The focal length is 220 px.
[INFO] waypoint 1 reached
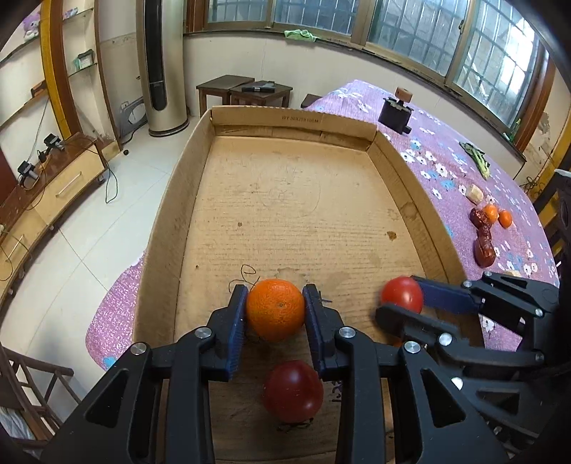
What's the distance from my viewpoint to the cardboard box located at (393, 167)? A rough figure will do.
Looking through the camera, the cardboard box located at (393, 167) is about 0.21 m away.

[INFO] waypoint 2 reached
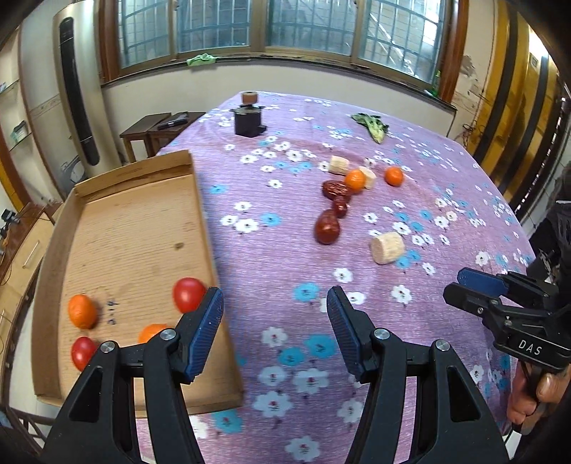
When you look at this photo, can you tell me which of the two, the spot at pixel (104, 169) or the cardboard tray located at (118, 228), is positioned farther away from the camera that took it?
For the spot at pixel (104, 169) versus the cardboard tray located at (118, 228), the deeper object is the spot at pixel (104, 169).

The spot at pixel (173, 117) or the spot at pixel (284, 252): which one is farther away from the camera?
Of the spot at pixel (173, 117) and the spot at pixel (284, 252), the more distant from the viewpoint is the spot at pixel (173, 117).

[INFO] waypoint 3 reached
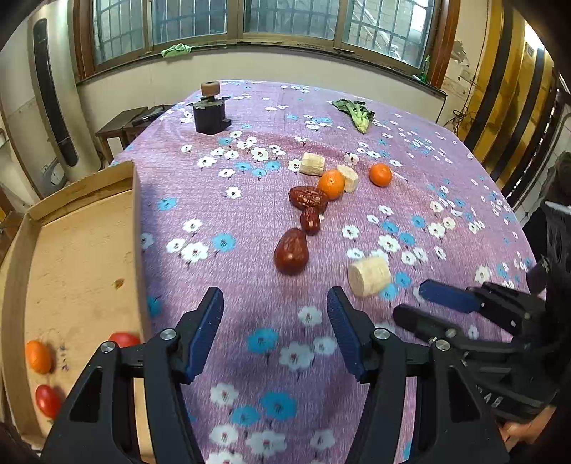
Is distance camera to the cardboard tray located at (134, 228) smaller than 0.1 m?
no

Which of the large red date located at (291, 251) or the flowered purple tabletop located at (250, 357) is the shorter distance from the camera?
Comparing how far the large red date located at (291, 251) and the flowered purple tabletop located at (250, 357) are from the camera, the nearer is the flowered purple tabletop.

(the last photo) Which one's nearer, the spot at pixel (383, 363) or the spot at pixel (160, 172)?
When the spot at pixel (383, 363) and the spot at pixel (160, 172) are compared by distance to the camera, the closer is the spot at pixel (383, 363).

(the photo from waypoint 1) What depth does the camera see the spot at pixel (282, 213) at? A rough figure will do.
The spot at pixel (282, 213) has a depth from the camera of 0.17 m.

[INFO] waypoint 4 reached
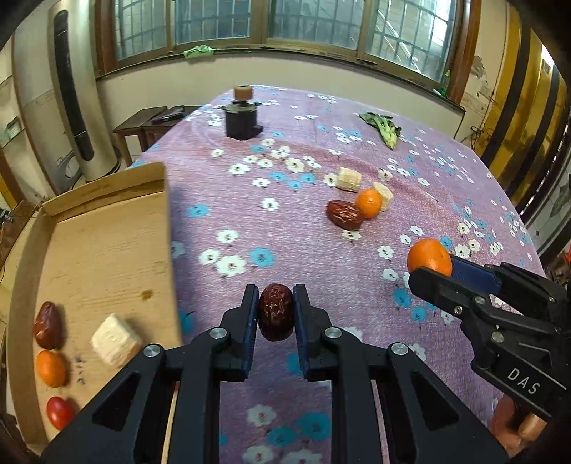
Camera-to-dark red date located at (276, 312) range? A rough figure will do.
The estimated depth of the dark red date located at (276, 312) from the camera is 0.10 m.

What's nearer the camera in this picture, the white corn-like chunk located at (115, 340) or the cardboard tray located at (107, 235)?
Of the white corn-like chunk located at (115, 340) and the cardboard tray located at (107, 235), the one in front from the camera's view is the white corn-like chunk.

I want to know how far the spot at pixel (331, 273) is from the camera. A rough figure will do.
The picture puts the spot at pixel (331, 273) at a depth of 0.20 m.

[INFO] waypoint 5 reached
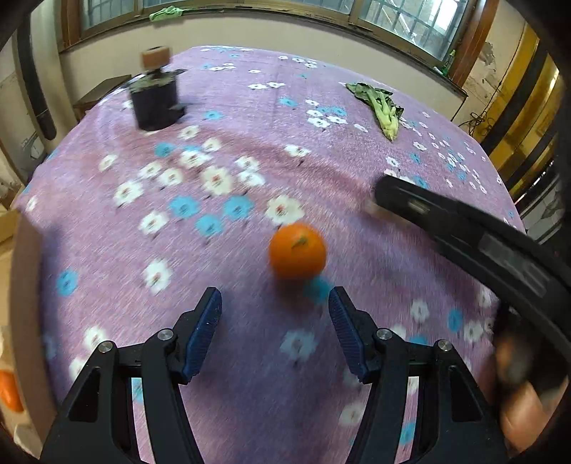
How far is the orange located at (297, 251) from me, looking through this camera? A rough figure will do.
The orange located at (297, 251) has a depth from the camera of 0.12 m.

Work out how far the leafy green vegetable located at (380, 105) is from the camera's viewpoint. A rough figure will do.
In this image, the depth of the leafy green vegetable located at (380, 105) is roughly 0.28 m.

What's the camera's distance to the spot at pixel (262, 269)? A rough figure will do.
The spot at pixel (262, 269) sits 0.14 m from the camera.

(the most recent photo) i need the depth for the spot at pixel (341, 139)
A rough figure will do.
The spot at pixel (341, 139) appears at a camera distance of 0.23 m.

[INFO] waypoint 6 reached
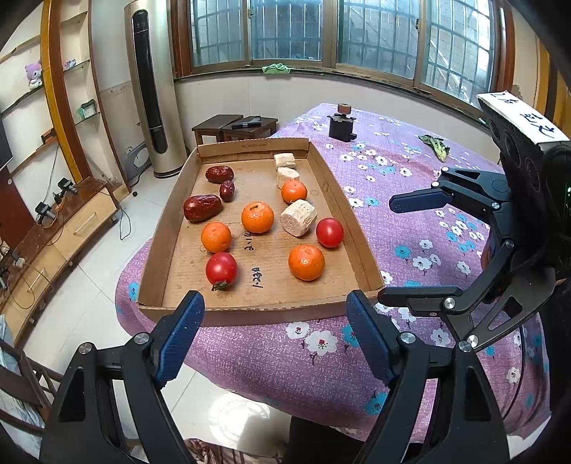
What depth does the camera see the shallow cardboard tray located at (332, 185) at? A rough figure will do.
The shallow cardboard tray located at (332, 185) has a depth from the camera of 0.28 m.

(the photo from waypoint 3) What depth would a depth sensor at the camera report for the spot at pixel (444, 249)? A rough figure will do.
The spot at pixel (444, 249) appears at a camera distance of 0.23 m.

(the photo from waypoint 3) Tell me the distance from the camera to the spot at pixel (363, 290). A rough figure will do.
The camera's distance to the spot at pixel (363, 290) comes out to 0.17 m.

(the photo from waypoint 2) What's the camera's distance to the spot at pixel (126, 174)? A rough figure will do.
The spot at pixel (126, 174) is at a depth of 0.26 m.

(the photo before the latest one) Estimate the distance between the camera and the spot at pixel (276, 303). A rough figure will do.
The distance between the lens and the spot at pixel (276, 303) is 0.13 m.

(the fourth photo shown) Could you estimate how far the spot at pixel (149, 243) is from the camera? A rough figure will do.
Along the camera's viewing axis, the spot at pixel (149, 243) is 0.19 m out.

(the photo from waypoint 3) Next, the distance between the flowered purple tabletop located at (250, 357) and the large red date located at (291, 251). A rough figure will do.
As the crow flies, the flowered purple tabletop located at (250, 357) to the large red date located at (291, 251) is 0.09 m.

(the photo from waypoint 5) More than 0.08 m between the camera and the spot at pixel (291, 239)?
yes

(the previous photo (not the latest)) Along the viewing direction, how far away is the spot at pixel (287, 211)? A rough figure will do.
Looking through the camera, the spot at pixel (287, 211) is about 0.17 m away.

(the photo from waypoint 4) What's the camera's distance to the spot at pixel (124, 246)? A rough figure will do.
Seen from the camera, the spot at pixel (124, 246) lies at a depth of 0.19 m.

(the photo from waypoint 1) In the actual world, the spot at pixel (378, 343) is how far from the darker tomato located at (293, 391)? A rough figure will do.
The segment joining the spot at pixel (378, 343) and the darker tomato located at (293, 391) has a length of 0.04 m.

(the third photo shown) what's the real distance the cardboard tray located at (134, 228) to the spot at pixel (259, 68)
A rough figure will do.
The distance separating the cardboard tray located at (134, 228) and the spot at pixel (259, 68) is roughly 1.31 m.

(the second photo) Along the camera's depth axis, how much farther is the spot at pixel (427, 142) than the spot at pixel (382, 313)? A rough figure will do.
The range offset of the spot at pixel (427, 142) beyond the spot at pixel (382, 313) is 0.34 m.

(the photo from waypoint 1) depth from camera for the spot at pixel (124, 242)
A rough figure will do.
The picture puts the spot at pixel (124, 242) at a depth of 0.98 m.

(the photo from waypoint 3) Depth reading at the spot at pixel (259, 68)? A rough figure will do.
From where the picture was taken, the spot at pixel (259, 68) is about 1.04 m away.

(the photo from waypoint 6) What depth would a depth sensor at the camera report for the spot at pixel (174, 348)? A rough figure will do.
The depth at the spot at pixel (174, 348) is 0.07 m.

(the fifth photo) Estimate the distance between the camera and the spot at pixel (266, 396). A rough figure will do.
Relative to the camera, the spot at pixel (266, 396) sits at a depth of 0.10 m.

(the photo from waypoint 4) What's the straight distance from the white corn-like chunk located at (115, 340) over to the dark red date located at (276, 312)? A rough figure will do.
Taking depth into account, the white corn-like chunk located at (115, 340) and the dark red date located at (276, 312) are 0.11 m apart.

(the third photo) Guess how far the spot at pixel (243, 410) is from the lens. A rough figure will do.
The z-distance from the camera to the spot at pixel (243, 410) is 0.12 m.

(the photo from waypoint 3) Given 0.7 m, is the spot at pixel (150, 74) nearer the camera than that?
no

